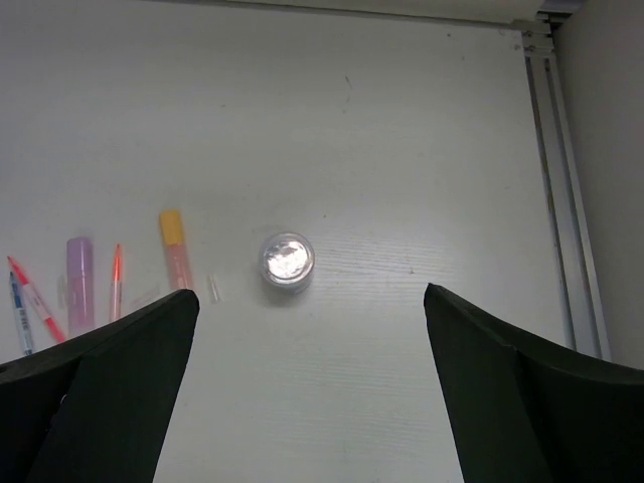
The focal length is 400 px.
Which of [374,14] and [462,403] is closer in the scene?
[462,403]

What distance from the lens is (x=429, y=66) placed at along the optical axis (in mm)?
565

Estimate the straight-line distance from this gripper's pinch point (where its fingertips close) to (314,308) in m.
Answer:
0.31

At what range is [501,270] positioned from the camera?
1.567ft

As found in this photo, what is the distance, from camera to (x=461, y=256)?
480 millimetres

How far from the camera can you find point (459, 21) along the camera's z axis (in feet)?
1.98

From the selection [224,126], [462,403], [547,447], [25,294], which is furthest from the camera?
[224,126]

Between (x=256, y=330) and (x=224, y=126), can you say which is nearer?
(x=256, y=330)

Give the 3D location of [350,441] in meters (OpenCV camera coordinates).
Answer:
(0.028, 0.204, 0.410)

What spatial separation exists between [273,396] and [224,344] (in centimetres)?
7.6

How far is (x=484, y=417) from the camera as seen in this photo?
95 millimetres

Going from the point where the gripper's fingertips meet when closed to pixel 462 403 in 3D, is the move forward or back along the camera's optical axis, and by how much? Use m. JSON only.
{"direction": "back", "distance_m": 0.040}

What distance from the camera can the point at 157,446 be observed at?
0.11m

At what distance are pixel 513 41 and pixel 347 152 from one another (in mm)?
325

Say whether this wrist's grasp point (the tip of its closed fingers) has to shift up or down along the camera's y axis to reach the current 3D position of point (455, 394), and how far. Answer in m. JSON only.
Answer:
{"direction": "down", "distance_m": 0.025}

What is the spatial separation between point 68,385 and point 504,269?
48.4cm

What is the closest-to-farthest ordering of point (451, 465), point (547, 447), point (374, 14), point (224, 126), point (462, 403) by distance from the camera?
point (547, 447) < point (462, 403) < point (451, 465) < point (224, 126) < point (374, 14)

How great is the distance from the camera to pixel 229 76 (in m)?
0.54

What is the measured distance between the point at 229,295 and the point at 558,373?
0.41m

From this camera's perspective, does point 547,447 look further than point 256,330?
No

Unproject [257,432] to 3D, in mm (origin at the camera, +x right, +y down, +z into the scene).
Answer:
(-69, 194, 407)

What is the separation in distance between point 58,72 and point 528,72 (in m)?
0.66

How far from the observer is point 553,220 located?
51.0 centimetres

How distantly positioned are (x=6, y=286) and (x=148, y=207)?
173 mm

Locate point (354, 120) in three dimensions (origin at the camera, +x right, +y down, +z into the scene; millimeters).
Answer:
(41, -166, 530)

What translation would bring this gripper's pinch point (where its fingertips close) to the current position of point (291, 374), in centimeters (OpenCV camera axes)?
(-3.0, 12.1, 27.8)

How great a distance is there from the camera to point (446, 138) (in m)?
0.53
